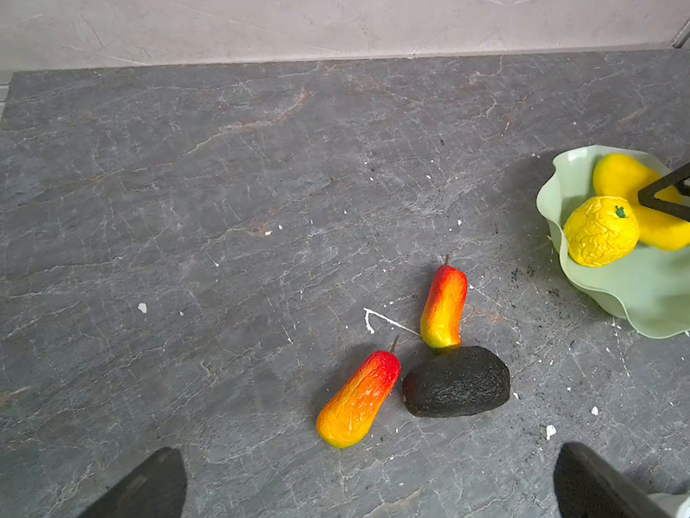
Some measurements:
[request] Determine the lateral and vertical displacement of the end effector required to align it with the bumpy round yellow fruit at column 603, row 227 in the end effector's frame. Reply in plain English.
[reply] The in-plane displacement from the gripper axis to the bumpy round yellow fruit at column 603, row 227 amounts to 24.1 cm to the right and 6.7 cm down.
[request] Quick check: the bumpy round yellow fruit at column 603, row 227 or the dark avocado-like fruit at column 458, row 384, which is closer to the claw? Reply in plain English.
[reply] Out of the bumpy round yellow fruit at column 603, row 227 and the dark avocado-like fruit at column 458, row 384, the TCP is closer to the dark avocado-like fruit.
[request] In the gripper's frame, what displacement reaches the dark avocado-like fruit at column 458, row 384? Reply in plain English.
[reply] Using the gripper's own axes, the move from the fingertips to the dark avocado-like fruit at column 458, row 384 is 7.1 cm to the right, 13.5 cm down and 16.6 cm forward.
